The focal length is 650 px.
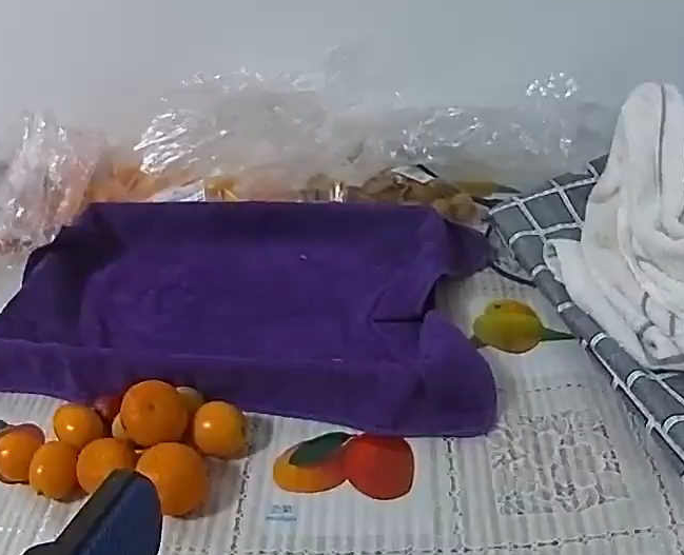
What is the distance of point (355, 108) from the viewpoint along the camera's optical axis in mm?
583

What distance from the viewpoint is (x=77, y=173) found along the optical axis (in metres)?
0.602

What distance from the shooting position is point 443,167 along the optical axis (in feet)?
2.000

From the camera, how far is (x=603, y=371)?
16.12 inches

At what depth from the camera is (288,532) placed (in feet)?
1.100

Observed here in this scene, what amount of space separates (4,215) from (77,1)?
0.233 meters

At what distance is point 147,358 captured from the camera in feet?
1.337

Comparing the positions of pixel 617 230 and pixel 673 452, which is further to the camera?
pixel 617 230

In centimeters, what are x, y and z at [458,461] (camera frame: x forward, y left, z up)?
(36.7, -6.7, -10.8)

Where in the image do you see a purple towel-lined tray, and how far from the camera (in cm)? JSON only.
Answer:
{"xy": [236, 301], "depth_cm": 50.8}

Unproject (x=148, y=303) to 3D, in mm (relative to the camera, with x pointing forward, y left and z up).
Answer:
(512, 158, -21)

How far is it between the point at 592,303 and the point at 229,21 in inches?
17.31

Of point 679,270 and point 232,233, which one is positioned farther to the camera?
point 232,233

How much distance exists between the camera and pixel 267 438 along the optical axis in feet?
1.292

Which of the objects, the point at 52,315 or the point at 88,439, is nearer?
the point at 88,439

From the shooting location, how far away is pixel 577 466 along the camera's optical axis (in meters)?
0.354

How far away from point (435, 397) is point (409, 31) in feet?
1.250

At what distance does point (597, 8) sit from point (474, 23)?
124 mm
